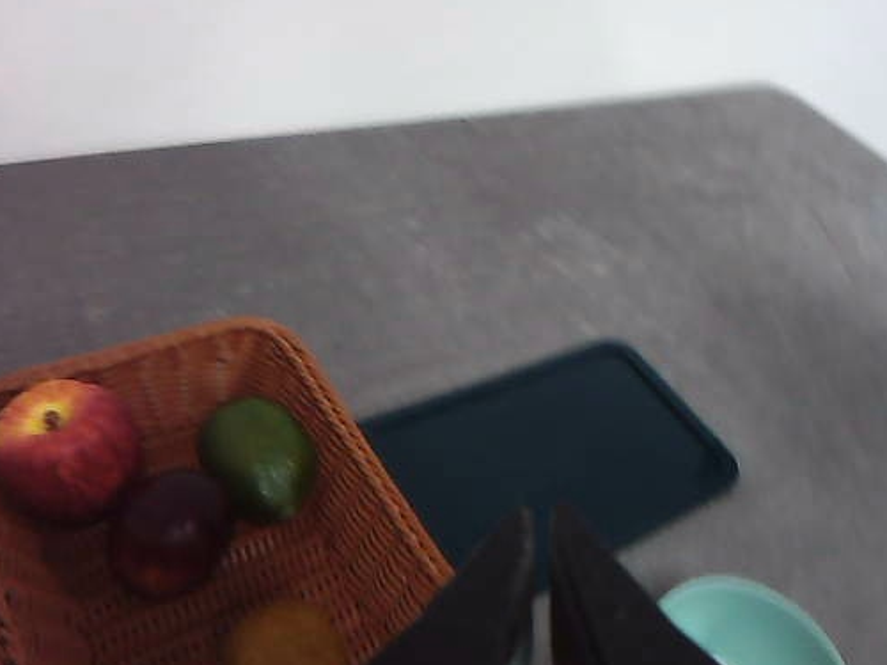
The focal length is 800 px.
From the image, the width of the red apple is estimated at 7 cm.
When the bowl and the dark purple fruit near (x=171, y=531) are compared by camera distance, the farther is the bowl.
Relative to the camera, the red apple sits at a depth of 41 cm.
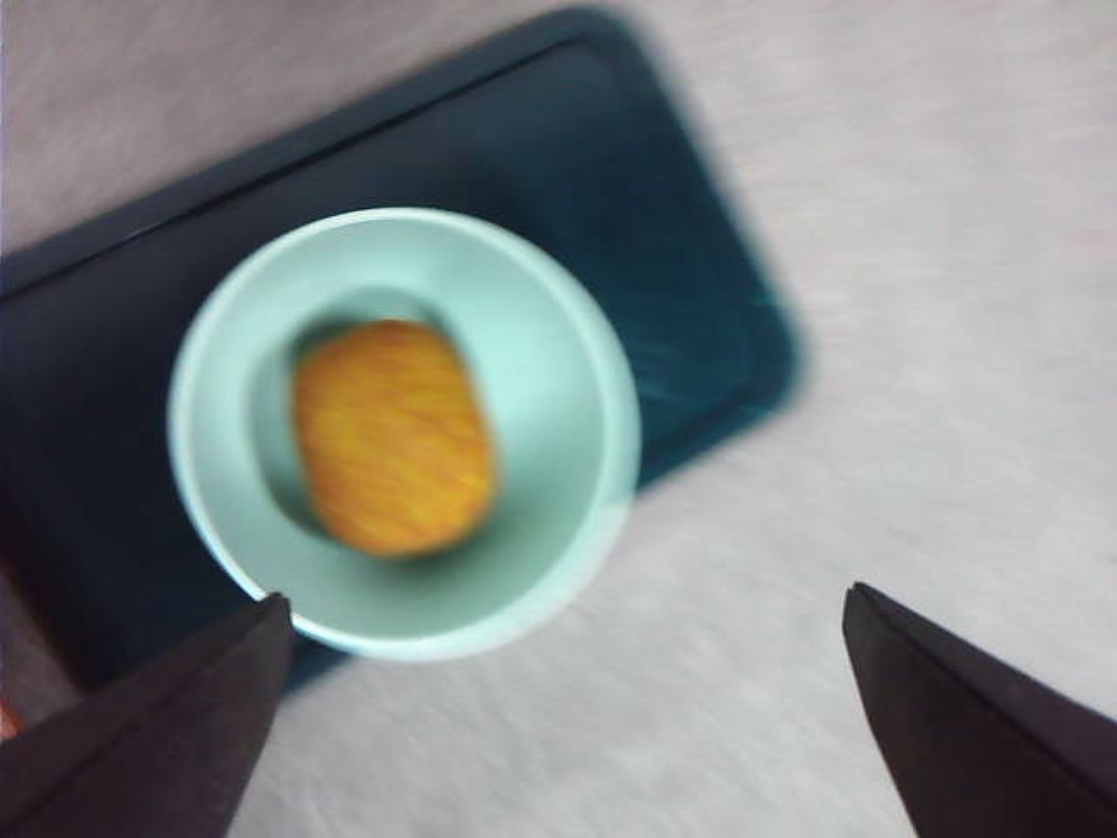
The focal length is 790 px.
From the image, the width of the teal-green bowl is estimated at 15 cm.
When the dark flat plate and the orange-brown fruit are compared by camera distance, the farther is the dark flat plate.
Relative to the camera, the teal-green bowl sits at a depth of 23 cm.
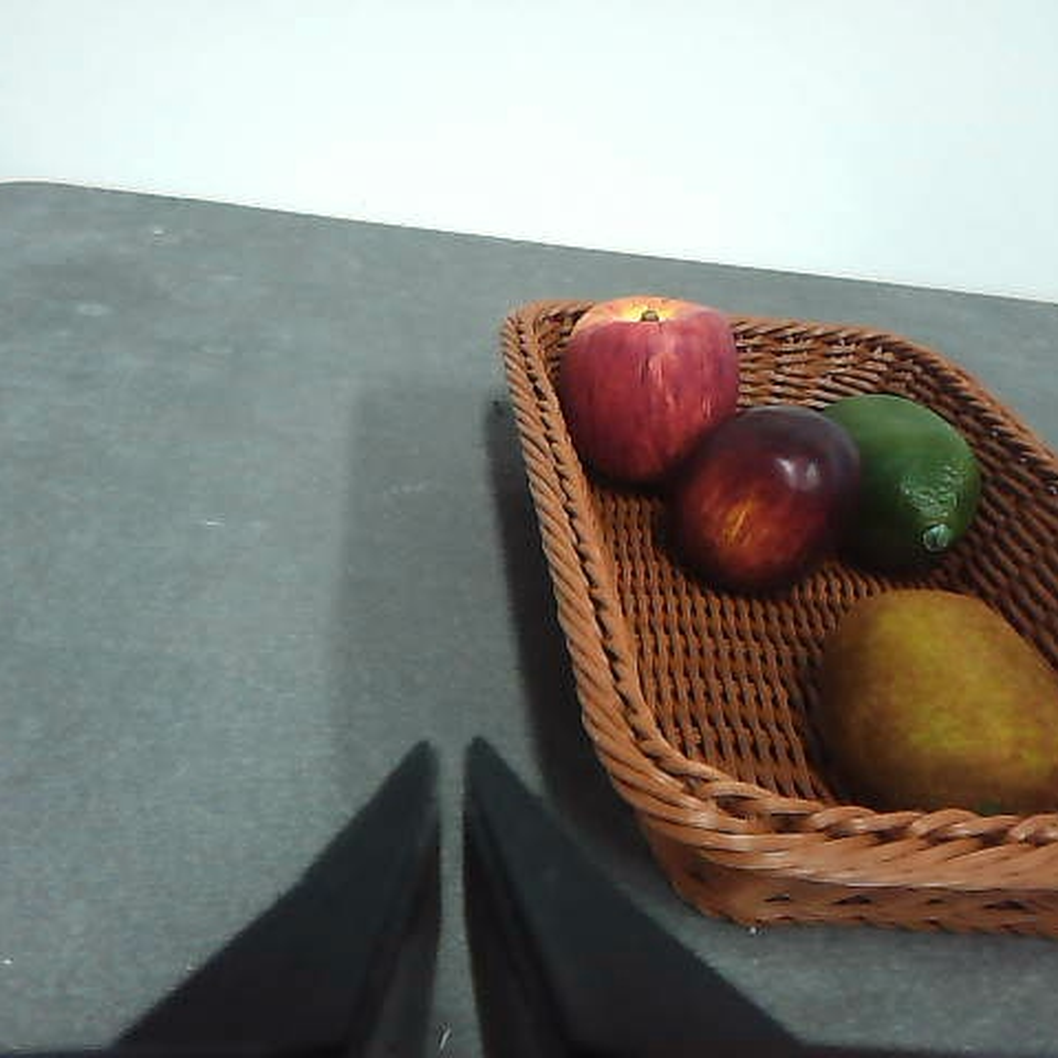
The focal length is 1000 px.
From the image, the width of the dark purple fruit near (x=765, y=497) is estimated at 7 cm.
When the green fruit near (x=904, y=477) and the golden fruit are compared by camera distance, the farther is the green fruit.
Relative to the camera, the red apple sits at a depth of 37 cm.
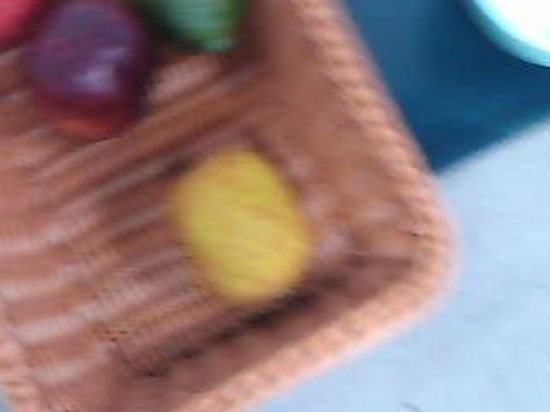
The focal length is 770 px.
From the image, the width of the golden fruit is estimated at 5 cm.
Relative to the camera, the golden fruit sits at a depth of 33 cm.
